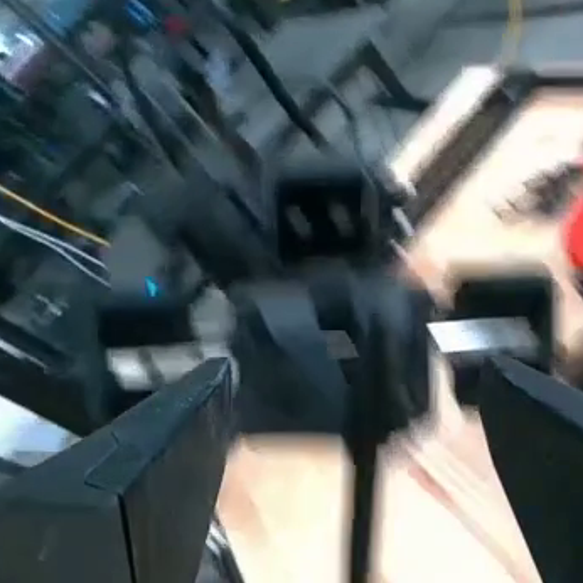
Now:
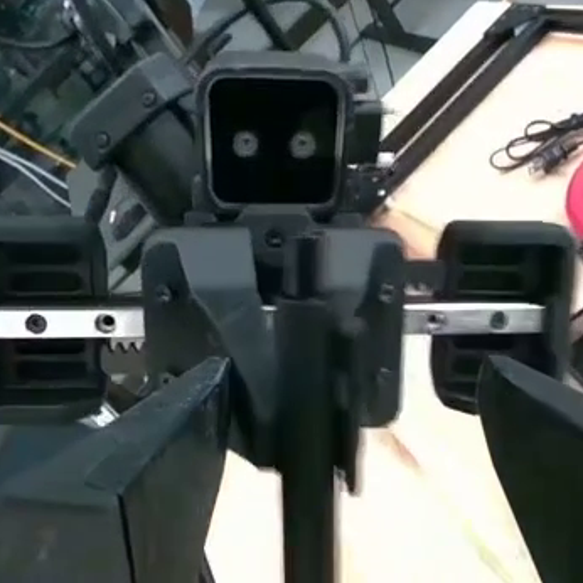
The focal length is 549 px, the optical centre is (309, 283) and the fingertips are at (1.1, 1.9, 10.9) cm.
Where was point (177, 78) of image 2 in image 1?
[226, 166]
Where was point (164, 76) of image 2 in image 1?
[217, 167]
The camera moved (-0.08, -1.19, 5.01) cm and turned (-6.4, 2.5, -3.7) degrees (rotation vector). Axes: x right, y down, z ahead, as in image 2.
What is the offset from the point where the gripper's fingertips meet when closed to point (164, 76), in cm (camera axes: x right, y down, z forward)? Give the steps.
Same point in image 1: (217, 167)
Lens distortion: small, but the parallax is too slight for a reliable depth
Estimated depth ≈ 23.8 cm
Right of the camera = (x - centre x) · depth / focal length = (164 - 309) · 23.8 / 549 = -6.3 cm
Down from the camera = (y - centre y) · depth / focal length = (76 - 283) · 23.8 / 549 = -9.0 cm
From the fingertips = (right, down, depth) - fingertips = (-6.3, -9.0, 23.8) - (1.1, 1.9, 10.9) = (-7.4, -10.9, 12.9) cm
Between the fingers? no
